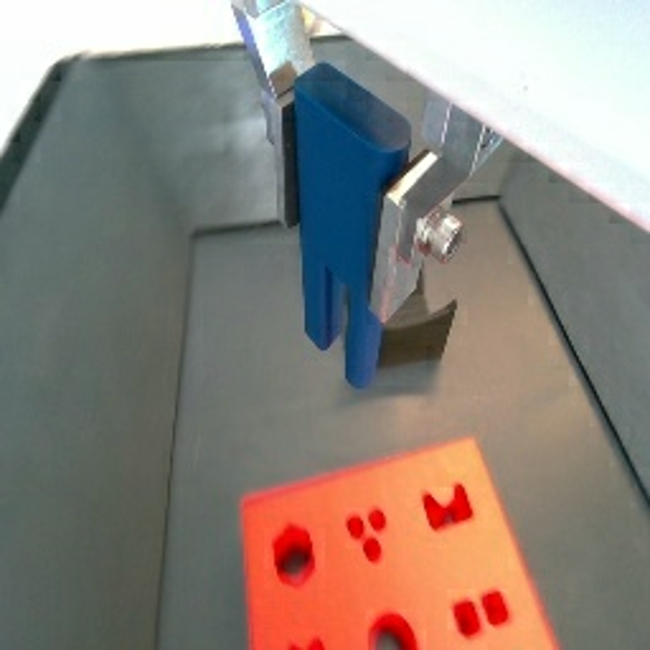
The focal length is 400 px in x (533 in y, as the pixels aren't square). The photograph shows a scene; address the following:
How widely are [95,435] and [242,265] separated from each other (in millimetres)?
277

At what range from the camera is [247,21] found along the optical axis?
4.42 inches

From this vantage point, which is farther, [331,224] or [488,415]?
[488,415]

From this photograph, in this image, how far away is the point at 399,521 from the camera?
0.351m

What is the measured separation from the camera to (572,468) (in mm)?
427

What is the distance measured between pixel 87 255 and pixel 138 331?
0.273ft

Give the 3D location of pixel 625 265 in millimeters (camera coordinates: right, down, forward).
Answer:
(378, -58, 483)

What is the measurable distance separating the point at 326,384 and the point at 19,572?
0.311 meters

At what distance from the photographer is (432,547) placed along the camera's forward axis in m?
0.341

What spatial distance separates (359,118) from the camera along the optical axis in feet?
0.378

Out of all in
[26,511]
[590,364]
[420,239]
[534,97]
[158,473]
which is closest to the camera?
[534,97]

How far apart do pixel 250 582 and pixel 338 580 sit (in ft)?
0.242

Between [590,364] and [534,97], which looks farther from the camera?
[590,364]

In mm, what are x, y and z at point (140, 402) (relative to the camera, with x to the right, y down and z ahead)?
(-189, 60, 424)

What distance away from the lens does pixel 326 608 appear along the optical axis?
0.318 meters

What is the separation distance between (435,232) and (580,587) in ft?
1.303

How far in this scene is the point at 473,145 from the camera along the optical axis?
9.8cm

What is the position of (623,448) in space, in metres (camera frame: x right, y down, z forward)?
(0.340, 0.100, 0.438)

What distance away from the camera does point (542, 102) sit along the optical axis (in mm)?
66

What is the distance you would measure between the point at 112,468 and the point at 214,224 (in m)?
0.327

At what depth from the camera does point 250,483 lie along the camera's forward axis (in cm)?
42.2

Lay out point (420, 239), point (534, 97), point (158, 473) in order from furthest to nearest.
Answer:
point (158, 473) → point (420, 239) → point (534, 97)
